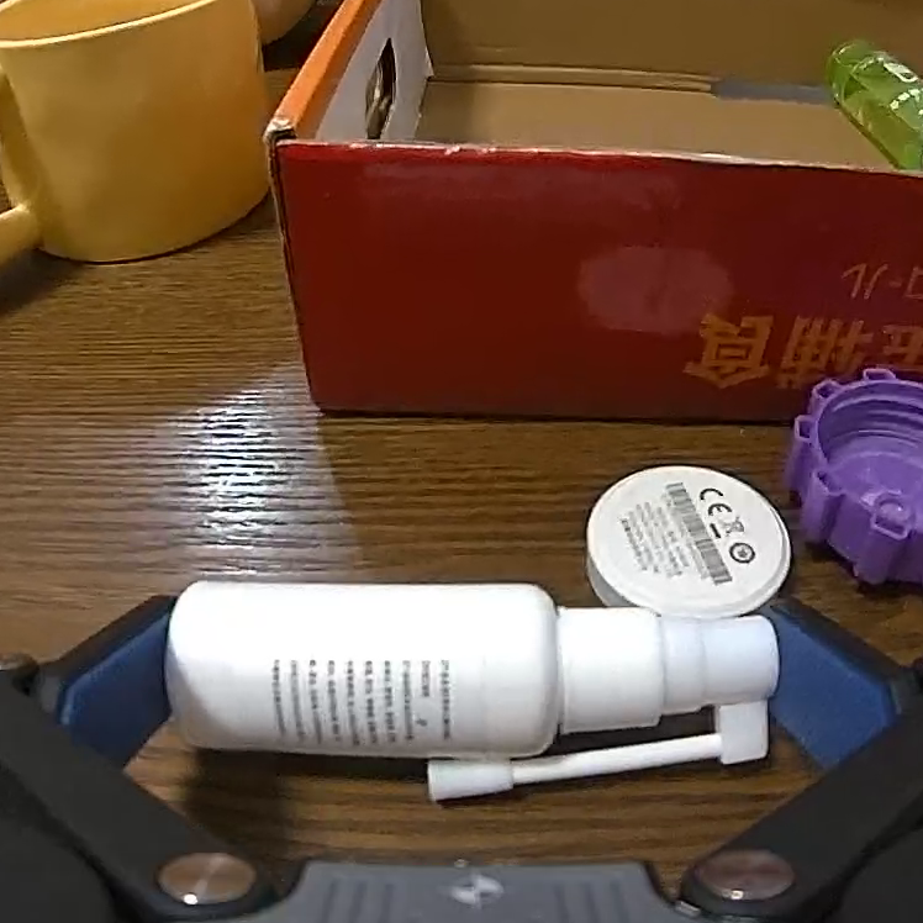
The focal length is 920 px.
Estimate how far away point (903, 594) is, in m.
0.171
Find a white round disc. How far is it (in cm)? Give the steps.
Pixel: (689, 542)
Edges: (586, 543), (789, 543)
Apparent size = 789 - 586 = 203 px
True size ~ 4.0 cm
Distance from the camera = focal length * true size / apparent size = 920 * 4.0 / 203 = 18.1 cm
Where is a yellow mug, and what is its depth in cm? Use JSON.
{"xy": [127, 104], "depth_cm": 24.2}
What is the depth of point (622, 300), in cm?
18.8
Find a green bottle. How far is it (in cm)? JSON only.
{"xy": [898, 104], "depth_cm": 31.3}
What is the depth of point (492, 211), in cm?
17.5
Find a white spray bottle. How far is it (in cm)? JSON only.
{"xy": [362, 678], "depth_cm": 13.0}
